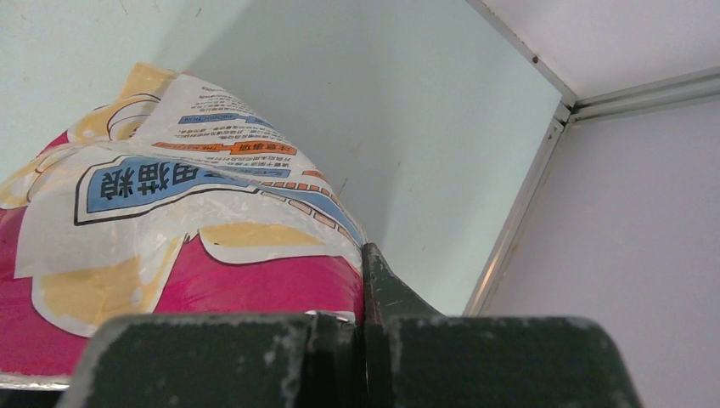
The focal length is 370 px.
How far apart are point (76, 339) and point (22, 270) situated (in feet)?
0.110

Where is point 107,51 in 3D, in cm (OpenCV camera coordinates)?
(-24.7, -14.8, 34.9)

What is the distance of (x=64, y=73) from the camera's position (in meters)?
0.337

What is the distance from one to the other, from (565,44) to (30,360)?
0.643 m

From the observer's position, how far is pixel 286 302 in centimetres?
8.6

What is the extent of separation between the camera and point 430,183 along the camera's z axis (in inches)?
19.40

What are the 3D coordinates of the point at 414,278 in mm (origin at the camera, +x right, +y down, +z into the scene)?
(69, 98, 489)

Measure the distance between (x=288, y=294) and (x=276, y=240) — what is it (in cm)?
1.7

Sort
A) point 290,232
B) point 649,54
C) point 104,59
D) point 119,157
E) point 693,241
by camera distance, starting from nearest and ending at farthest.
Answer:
point 290,232 < point 119,157 < point 104,59 < point 693,241 < point 649,54

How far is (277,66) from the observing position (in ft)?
1.349

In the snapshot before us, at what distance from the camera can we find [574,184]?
57.4 cm

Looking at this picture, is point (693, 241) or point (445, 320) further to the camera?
point (693, 241)

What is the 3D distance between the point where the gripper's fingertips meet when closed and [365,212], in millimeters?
309

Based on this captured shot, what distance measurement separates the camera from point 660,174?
0.471 metres

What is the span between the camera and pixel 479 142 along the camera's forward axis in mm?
522

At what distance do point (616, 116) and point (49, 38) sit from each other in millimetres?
726

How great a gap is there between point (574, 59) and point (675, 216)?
266 mm

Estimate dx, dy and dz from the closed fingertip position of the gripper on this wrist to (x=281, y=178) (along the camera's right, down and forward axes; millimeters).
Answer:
(-27, -27, -23)

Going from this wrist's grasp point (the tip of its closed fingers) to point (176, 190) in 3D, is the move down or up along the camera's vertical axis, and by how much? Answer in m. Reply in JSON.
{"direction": "up", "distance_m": 0.022}

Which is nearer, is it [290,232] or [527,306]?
[290,232]

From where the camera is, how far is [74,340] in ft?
0.323

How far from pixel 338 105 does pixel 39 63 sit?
0.944 ft

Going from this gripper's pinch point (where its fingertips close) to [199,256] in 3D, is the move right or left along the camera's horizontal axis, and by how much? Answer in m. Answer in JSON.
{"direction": "left", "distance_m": 0.044}

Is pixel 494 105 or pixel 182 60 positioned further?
pixel 494 105

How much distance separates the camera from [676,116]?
1.615 feet

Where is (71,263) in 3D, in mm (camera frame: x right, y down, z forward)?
(-90, 18, 112)

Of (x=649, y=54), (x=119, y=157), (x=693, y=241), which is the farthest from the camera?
(x=649, y=54)
